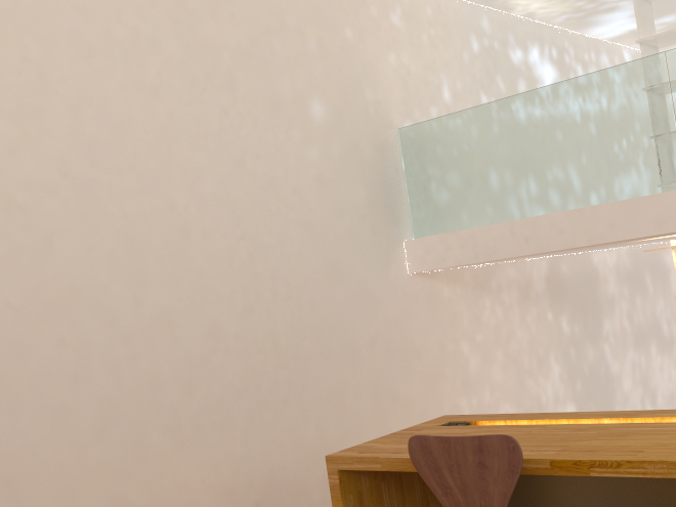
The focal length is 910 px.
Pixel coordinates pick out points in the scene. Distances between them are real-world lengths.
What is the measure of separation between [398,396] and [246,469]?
1.41 m

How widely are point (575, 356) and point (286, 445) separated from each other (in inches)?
141

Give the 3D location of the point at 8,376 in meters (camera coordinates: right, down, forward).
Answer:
(-1.40, 0.52, 3.81)

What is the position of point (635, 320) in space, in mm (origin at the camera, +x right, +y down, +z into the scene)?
(2848, 640, 8810)

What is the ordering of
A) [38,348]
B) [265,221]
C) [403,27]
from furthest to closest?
[403,27], [265,221], [38,348]

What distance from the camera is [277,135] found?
5.31 meters

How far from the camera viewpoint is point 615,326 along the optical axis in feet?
27.7

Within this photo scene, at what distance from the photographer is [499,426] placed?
10.8ft

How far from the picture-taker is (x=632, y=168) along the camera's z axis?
5213 mm

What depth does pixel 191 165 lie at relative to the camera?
477 cm

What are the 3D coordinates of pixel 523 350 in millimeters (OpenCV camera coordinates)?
(1447, 760, 7127)

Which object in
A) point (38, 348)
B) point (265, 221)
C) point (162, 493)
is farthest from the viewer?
point (265, 221)

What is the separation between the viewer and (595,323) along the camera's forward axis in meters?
8.15

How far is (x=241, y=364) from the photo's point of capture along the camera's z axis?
4834mm

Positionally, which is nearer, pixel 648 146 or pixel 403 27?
pixel 648 146

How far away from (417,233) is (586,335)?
257 centimetres

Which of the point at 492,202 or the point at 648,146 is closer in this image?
the point at 648,146

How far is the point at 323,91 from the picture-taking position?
5.69 m

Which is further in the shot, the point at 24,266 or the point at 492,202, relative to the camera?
the point at 492,202

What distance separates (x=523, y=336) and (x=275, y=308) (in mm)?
2766

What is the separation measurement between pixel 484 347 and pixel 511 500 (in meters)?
3.21

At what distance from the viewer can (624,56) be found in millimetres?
9501

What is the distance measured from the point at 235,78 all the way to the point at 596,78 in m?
2.08
